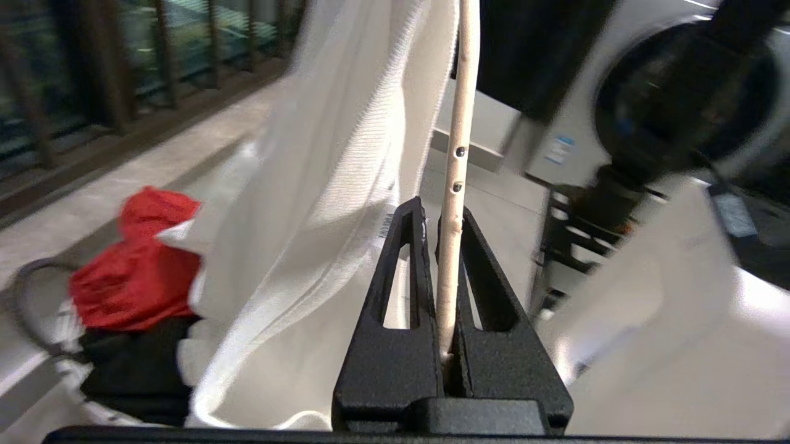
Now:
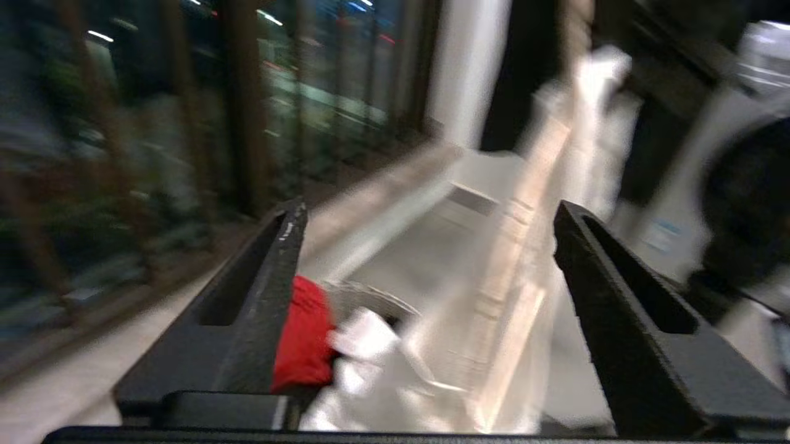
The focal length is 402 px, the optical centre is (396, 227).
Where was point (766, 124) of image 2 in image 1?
[654, 33]
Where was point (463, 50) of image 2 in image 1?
out of view
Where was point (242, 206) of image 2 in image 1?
[92, 114]
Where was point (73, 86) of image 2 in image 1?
out of view
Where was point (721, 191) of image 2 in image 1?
[612, 102]
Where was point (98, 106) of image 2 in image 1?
out of view
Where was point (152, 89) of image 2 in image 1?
out of view
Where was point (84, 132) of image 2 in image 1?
out of view
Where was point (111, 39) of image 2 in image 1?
out of view
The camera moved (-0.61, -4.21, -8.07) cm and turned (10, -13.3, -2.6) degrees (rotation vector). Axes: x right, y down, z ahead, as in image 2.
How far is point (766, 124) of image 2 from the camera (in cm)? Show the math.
Same point in image 1: (654, 33)
Lens distortion: small
Corrected for the turn = (654, 33) rotated by (-10, 13.3, 2.6) degrees = (794, 100)
Shift in x = 794 − 766 = 28 px
Pixels from centre = 794 − 396 = 398 px
Depth = (focal length × move right − pixels from centre × move ahead) ÷ shift = (402 × (-0.61) − 398 × (-8.07)) ÷ 28 = (-245.22 − (-3211.86)) ÷ 28 = 2966.64 ÷ 28 = 106.0 cm
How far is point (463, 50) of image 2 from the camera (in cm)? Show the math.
Same point in image 1: out of view, so can't triangulate
Estimated depth ≈ 138.8 cm
